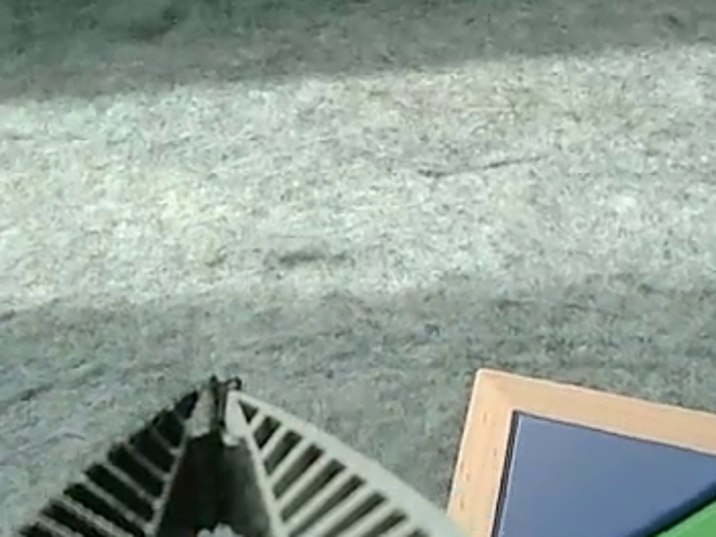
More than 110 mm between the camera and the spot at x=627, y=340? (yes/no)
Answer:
Yes
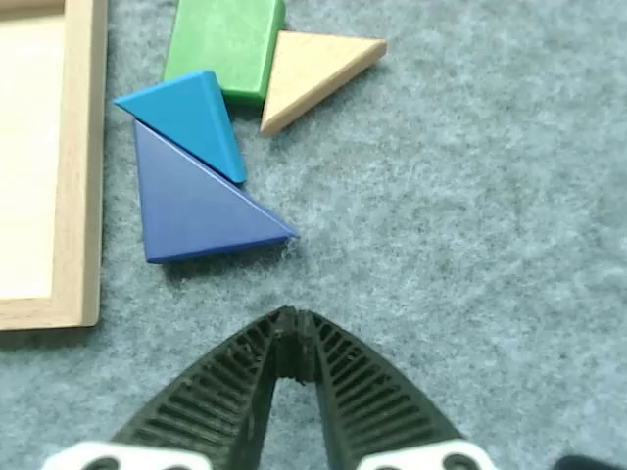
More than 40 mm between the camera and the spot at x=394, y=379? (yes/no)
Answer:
Yes
